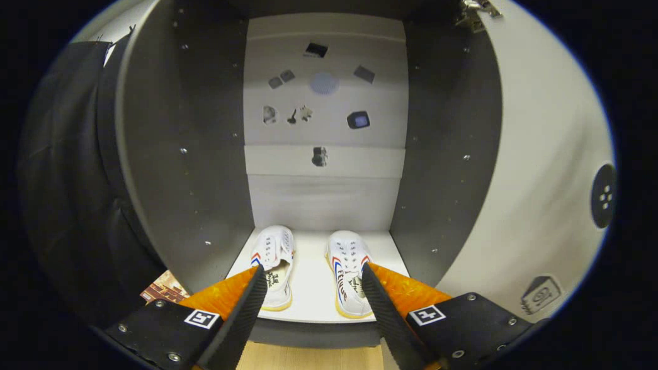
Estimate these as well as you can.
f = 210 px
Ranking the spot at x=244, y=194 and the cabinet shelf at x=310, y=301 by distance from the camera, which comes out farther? Looks like the spot at x=244, y=194.
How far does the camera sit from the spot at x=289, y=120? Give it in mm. Roughly 366 millimetres from the viewpoint.
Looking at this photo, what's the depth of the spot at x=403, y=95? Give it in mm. Close to 350 millimetres.
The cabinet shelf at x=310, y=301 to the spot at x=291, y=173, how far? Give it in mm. Somewhere around 270 millimetres.
